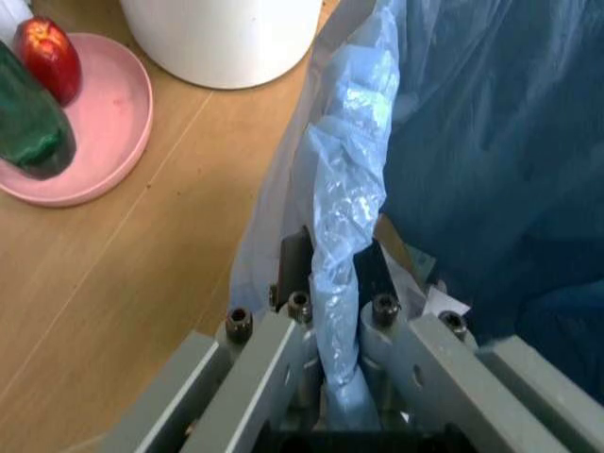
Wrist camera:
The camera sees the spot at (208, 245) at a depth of 400 millimeters.
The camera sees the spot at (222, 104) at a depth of 473 millimeters.
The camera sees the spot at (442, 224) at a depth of 242 millimeters.
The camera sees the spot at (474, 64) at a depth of 184 millimeters.
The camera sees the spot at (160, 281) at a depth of 376 millimeters.
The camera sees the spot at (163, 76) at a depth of 471 millimeters.
